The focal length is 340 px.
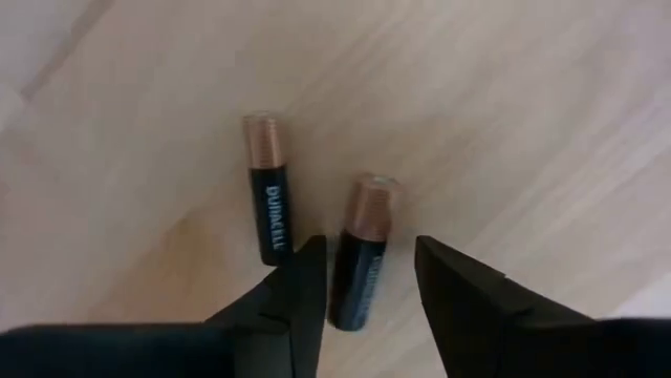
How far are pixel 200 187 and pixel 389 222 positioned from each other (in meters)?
0.055

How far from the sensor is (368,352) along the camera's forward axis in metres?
0.122

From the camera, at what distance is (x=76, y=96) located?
8.1 cm

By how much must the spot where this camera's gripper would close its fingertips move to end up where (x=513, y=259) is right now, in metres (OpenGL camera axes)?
(0.050, -0.005, -0.007)

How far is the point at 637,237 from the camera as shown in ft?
0.393

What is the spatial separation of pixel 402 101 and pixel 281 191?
1.62 inches

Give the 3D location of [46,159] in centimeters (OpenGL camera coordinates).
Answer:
(-7.4, 0.8, -8.5)

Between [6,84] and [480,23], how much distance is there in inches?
4.62

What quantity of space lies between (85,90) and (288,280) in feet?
0.222

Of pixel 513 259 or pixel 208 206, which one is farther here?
pixel 513 259

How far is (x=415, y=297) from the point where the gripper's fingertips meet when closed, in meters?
0.025

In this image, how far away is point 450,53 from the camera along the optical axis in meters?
0.089

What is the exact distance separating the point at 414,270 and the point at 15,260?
0.385ft

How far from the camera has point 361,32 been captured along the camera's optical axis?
0.085 m

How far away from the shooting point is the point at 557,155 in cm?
10.4

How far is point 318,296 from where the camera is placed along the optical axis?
92mm

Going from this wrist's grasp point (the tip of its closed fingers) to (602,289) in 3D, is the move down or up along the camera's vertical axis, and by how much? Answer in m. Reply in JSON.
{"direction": "down", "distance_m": 0.018}

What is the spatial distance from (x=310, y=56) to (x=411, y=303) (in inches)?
3.38

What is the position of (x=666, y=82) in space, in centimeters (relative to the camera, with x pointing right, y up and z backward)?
(9.9, 3.3, -10.0)

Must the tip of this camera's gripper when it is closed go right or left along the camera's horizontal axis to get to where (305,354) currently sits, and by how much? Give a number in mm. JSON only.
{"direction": "left", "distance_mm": 18}

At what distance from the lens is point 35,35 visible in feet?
0.250

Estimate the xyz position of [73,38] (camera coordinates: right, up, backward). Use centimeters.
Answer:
(-6.1, 3.5, -7.7)

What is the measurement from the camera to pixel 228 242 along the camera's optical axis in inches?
3.93

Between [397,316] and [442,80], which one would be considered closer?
[442,80]
